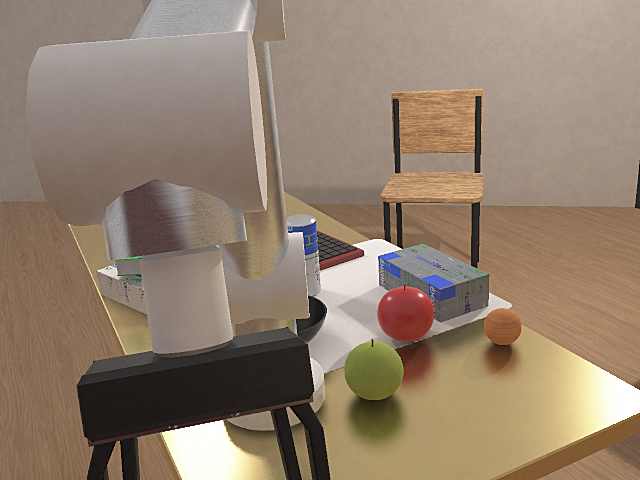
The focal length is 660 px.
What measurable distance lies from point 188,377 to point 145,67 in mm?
163

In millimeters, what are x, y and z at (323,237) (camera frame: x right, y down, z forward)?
(7, -5, 1329)

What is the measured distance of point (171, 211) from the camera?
0.340 meters

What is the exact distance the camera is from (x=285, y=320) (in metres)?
0.764

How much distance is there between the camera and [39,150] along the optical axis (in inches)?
12.91

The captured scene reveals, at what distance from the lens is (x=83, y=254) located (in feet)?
4.547

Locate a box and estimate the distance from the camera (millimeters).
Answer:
[436, 279], 1007 millimeters

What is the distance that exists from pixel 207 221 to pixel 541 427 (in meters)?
0.552

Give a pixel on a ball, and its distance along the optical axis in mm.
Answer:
[502,326], 894 mm

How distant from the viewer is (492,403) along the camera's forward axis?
79.5 cm

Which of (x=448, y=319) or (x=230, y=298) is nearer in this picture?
(x=230, y=298)

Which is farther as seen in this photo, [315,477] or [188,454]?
[188,454]

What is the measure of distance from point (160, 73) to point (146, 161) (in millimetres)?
45

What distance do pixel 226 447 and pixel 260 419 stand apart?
0.049 m

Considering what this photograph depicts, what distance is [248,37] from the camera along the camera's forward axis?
353 mm

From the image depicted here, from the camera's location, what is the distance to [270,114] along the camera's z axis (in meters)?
0.627

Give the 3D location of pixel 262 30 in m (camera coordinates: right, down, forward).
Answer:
(-0.048, -0.176, 0.552)

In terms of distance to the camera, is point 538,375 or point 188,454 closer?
point 188,454

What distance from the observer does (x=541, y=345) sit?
913 mm
